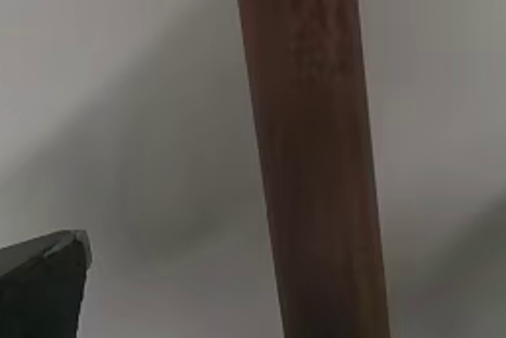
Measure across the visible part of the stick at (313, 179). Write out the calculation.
Real span ≈ 1.2 cm
Edge pixels: (265, 185), (370, 172)
Span in the image = √((370 − 265)² + (185 − 172)²) = 106 px
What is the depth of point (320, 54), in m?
0.085
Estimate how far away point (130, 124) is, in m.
0.121
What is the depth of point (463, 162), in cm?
12.2
